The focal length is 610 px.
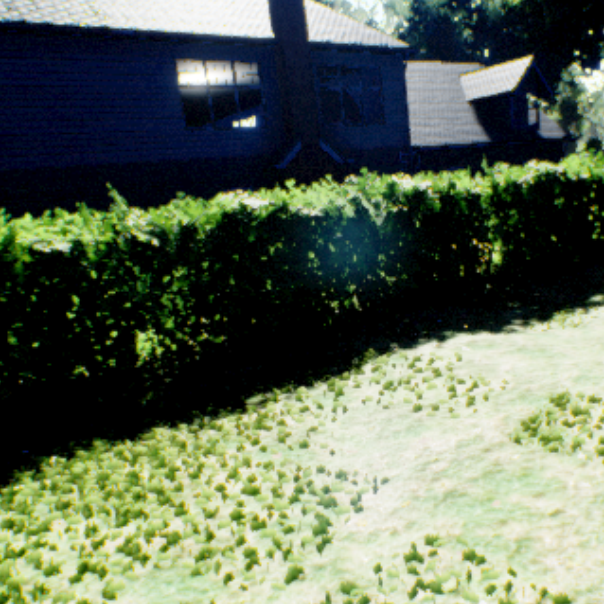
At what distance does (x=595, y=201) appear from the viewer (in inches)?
553

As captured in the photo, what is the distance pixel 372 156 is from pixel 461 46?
2096 inches

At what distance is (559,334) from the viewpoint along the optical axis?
9.15 m

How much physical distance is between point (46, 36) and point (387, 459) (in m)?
15.7

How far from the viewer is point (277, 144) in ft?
67.1

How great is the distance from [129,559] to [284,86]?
1796 centimetres

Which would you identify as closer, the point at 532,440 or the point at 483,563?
the point at 483,563

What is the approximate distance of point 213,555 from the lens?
4183 mm

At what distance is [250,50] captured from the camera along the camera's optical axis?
1973cm

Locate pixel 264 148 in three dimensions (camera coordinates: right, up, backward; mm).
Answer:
(-1104, 4907, -20213)

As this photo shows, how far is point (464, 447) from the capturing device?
5.22 m

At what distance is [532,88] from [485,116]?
103 inches

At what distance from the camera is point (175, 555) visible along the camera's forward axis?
14.1ft

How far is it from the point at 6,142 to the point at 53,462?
12431mm

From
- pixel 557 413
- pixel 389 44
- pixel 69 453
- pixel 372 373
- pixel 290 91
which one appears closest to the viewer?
pixel 557 413

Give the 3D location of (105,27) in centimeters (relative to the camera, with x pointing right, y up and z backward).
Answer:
(-509, 721, -1719)

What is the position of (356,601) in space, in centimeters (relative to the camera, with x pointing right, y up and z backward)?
(33, -175, -341)

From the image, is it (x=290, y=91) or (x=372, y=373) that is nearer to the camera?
(x=372, y=373)

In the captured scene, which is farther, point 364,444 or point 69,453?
point 69,453

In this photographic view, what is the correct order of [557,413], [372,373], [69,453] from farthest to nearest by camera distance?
[372,373] → [69,453] → [557,413]

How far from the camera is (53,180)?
1699cm

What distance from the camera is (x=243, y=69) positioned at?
74.7 feet

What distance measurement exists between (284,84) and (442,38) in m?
57.7
